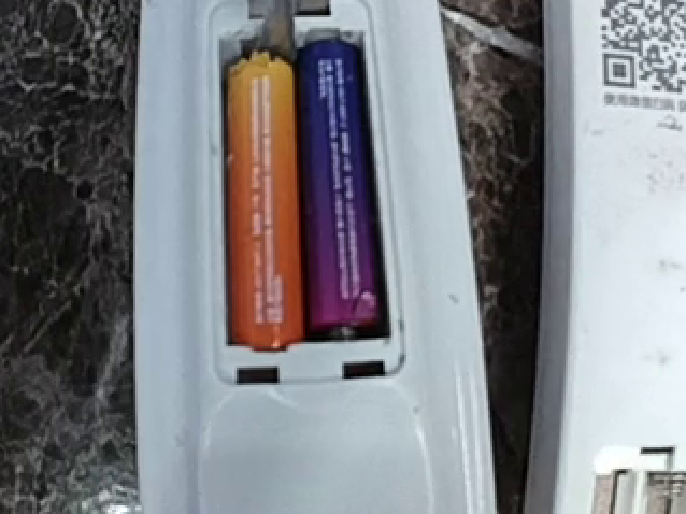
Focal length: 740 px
Input: Of pixel (39, 1) and pixel (327, 233), which is a longer way from the camera? Reply in plain English.
Output: My answer is pixel (39, 1).
Input: Pixel (291, 190) is how far from the camera? No need to be exact. Reply in plain English.
Output: About 10 centimetres from the camera.
Input: What's the depth of pixel (175, 370) in this frame? No need to be exact. Reply in plain English.
Output: About 9 centimetres from the camera.
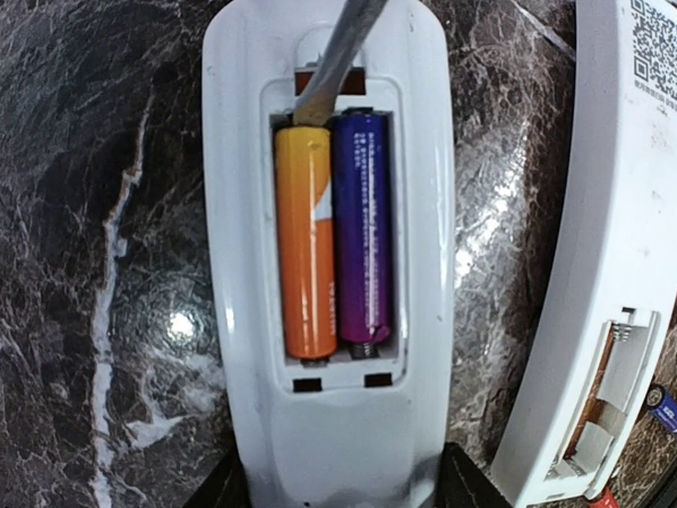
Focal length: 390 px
Input: Pixel (547, 16) is how far from the camera? No need to be exact. Reply in plain English.
Output: About 8 centimetres from the camera.
Input: What's the depth of pixel (554, 299) in this frame? No need to be exact. Reply in plain English.
Output: About 9 centimetres from the camera.
